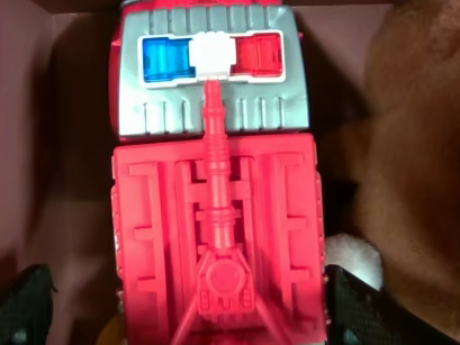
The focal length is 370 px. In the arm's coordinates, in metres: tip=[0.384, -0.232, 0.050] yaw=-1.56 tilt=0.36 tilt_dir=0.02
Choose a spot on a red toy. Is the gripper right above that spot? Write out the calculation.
Red toy: at (218, 210)
Going straight down, the gripper lands at: (185, 282)
Offset right in the picture: about 0.008 m
Offset up in the picture: about 0.023 m
Picture right, in the arm's axes = (cos(yaw), sin(yaw)) = (cos(-1.56), sin(-1.56)) = (0.011, -1.000)
Picture up, in the arm's axes = (-sin(yaw), cos(yaw)) = (1.000, 0.011)
Move = offset right * picture right + offset up * picture up = 0.008 * (0.011, -1.000) + 0.023 * (1.000, 0.011) = (0.023, -0.008) m
Goal = tip + move = (0.384, -0.232) + (0.023, -0.008) = (0.407, -0.240) m
Distance to move = sqrt(0.023^2 + (-0.008)^2) = 0.024 m
Lined up (within 0.02 m)? 0.024 >= 0.02, so no
